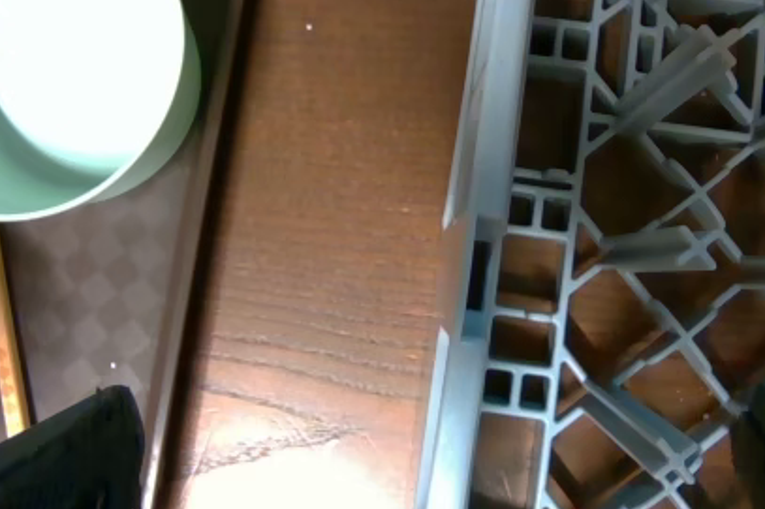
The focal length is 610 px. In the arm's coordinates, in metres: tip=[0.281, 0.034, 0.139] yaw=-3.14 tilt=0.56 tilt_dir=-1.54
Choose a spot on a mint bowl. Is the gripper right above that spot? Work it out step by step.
Mint bowl: at (23, 49)
Spot straight below the gripper: (434, 389)
Gap right in the picture: about -0.175 m
Gap up in the picture: about 0.122 m
Picture right, in the arm's axes = (cos(yaw), sin(yaw)) = (cos(-3.14), sin(-3.14)) = (-1.000, -0.002)
Picture up, in the arm's axes = (-sin(yaw), cos(yaw)) = (0.002, -1.000)
Move = gap right * picture right + gap up * picture up = -0.175 * (-1.000, -0.002) + 0.122 * (0.002, -1.000) = (0.175, -0.122) m
Target = tip + move = (0.281, 0.034) + (0.175, -0.122) = (0.456, -0.088) m
Length of the move = sqrt(0.175^2 + (-0.122)^2) = 0.213 m
Lined up (within 0.02 m)? 0.213 >= 0.02, so no
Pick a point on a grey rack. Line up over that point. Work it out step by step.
Grey rack: at (737, 218)
Spot straight below the gripper: (434, 389)
Gap right in the picture: about 0.120 m
Gap up in the picture: about 0.053 m
Picture right, in the arm's axes = (cos(yaw), sin(yaw)) = (cos(-3.14), sin(-3.14)) = (-1.000, -0.002)
Picture up, in the arm's axes = (-sin(yaw), cos(yaw)) = (0.002, -1.000)
Move = gap right * picture right + gap up * picture up = 0.120 * (-1.000, -0.002) + 0.053 * (0.002, -1.000) = (-0.120, -0.053) m
Target = tip + move = (0.281, 0.034) + (-0.120, -0.053) = (0.161, -0.019) m
Length of the move = sqrt((-0.120)^2 + (-0.053)^2) = 0.131 m
Lined up before moving (within 0.02 m)? 0.131 >= 0.02, so no
